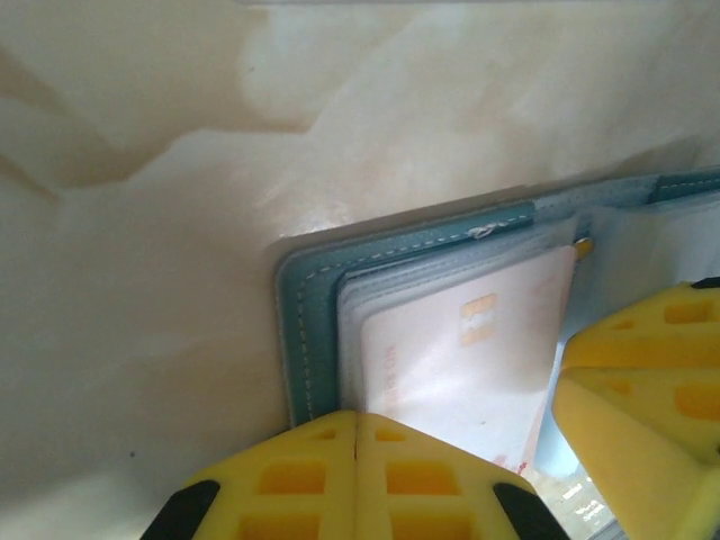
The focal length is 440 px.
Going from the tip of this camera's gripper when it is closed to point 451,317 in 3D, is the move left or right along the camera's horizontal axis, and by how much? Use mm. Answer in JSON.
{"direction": "right", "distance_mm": 19}

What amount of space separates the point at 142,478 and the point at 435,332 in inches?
2.45

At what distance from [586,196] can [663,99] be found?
3.2cm

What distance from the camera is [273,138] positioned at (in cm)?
6.5

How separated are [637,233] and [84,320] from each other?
0.12m

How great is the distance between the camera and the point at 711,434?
74 mm

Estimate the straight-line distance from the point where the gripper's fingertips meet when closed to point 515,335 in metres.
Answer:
0.04

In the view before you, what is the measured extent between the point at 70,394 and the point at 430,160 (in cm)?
7.1

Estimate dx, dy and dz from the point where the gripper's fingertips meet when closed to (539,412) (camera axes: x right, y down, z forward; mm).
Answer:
(53, 6, 33)

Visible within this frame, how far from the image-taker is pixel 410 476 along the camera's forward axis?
0.07 meters

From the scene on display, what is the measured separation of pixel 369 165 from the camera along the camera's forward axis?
0.245 feet

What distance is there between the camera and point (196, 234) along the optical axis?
0.215 ft

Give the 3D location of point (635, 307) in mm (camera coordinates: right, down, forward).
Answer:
(72, 9, 112)

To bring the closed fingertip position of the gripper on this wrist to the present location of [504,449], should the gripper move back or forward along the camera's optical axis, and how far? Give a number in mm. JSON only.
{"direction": "forward", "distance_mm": 33}

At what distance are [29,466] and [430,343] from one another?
72 mm

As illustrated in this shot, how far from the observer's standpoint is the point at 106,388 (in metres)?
0.07

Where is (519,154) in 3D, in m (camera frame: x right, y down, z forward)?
(0.034, -0.024, 0.091)

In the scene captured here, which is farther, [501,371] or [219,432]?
[501,371]

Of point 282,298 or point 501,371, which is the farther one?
point 501,371

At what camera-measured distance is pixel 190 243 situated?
6.6cm

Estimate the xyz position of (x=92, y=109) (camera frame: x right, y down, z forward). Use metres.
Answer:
(-0.031, -0.020, 0.053)

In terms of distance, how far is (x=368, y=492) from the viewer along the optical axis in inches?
2.45

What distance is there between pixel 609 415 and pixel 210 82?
0.09 metres

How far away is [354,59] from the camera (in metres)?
0.07

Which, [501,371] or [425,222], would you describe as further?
[501,371]
